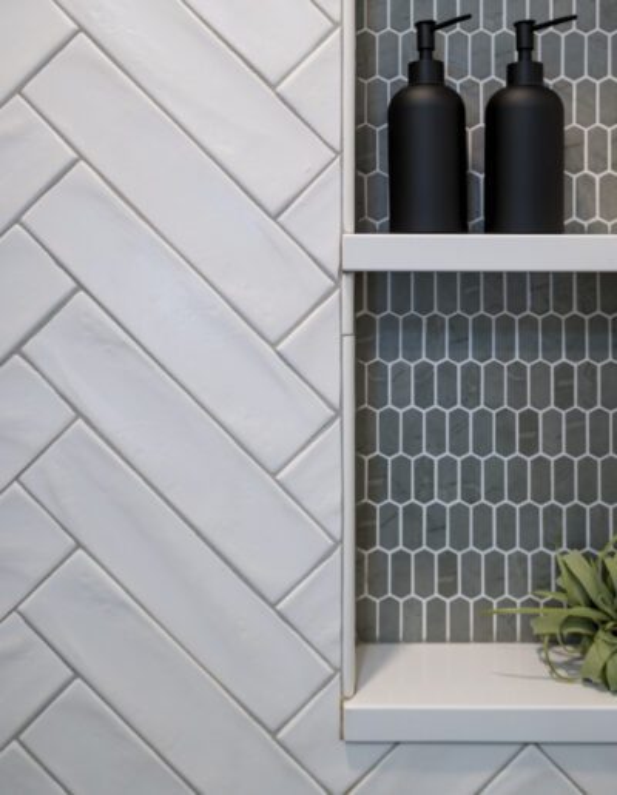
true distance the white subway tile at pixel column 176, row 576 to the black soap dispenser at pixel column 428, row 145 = 0.44 meters
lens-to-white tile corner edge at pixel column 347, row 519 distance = 1.39 meters
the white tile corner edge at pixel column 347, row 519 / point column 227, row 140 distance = 0.34 meters
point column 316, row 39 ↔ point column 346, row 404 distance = 0.32 meters
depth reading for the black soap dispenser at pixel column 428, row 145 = 1.39 meters
